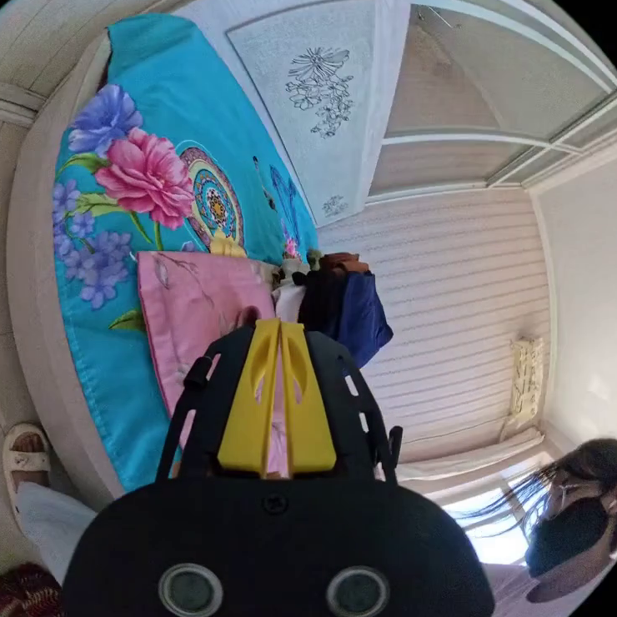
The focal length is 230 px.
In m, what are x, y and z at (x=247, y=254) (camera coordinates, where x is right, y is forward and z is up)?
(-0.101, 0.380, 0.091)

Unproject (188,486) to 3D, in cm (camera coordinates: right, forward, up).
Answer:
(-2.9, 4.3, -4.4)

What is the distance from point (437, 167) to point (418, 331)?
1344mm

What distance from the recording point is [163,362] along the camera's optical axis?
16.6cm

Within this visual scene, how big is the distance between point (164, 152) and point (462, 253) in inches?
89.40

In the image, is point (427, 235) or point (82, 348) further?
point (427, 235)

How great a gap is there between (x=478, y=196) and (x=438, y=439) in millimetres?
2386

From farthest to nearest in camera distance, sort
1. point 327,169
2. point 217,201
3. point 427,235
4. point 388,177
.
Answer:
point 427,235, point 388,177, point 327,169, point 217,201

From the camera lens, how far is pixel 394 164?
1.330 metres

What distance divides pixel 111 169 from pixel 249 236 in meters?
0.278

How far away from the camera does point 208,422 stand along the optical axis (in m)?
0.065

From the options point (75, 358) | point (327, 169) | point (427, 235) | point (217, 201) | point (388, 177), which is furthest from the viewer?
point (427, 235)

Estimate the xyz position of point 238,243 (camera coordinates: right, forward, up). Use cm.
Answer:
(-11.1, 35.8, 10.6)

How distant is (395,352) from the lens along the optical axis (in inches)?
79.58

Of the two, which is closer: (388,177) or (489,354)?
(388,177)

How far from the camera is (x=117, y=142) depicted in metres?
0.146

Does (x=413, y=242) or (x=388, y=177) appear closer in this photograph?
(x=388, y=177)

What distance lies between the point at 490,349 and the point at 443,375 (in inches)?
22.22

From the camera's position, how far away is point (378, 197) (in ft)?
5.988

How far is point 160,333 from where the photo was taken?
167mm

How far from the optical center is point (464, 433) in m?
1.975

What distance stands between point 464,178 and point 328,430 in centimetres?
236.4

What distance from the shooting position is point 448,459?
186.6 cm
